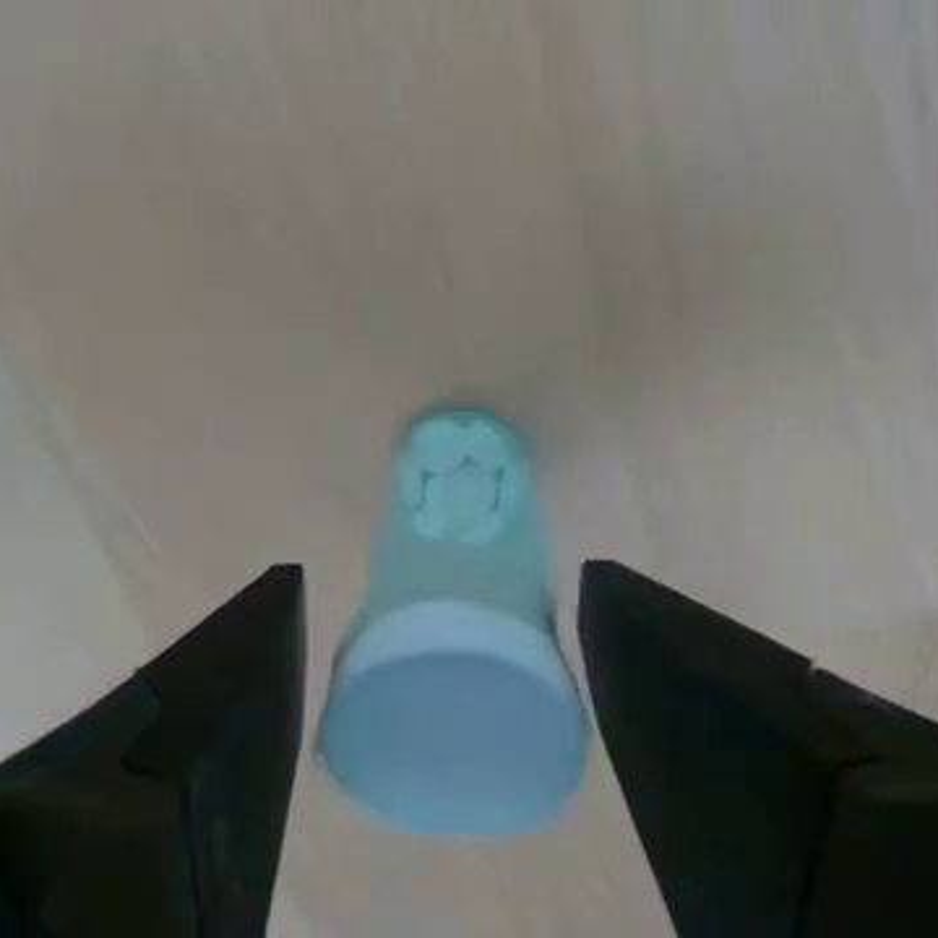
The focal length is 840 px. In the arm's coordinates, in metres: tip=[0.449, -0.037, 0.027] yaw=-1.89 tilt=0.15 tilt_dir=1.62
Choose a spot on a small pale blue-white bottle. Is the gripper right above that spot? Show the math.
Small pale blue-white bottle: pixel (449, 650)
Where the gripper would land: (452, 604)
Error right in the picture: about 0.001 m
Error up in the picture: about 0.011 m (measured parallel to the ground, though from here the point appears below the landing spot)
Picture right, in the arm's axes = (cos(yaw), sin(yaw)) = (cos(-1.89), sin(-1.89)) = (-0.314, -0.949)
Picture up, in the arm's axes = (-sin(yaw), cos(yaw)) = (0.949, -0.314)
Move = error right * picture right + error up * picture up = 0.001 * (-0.314, -0.949) + 0.011 * (0.949, -0.314) = (0.010, -0.004) m
Goal = tip + move = (0.449, -0.037) + (0.010, -0.004) = (0.459, -0.041) m
Length of the move = sqrt(0.010^2 + (-0.004)^2) = 0.011 m
Lined up (within 0.02 m)? 0.011 < 0.02, so yes
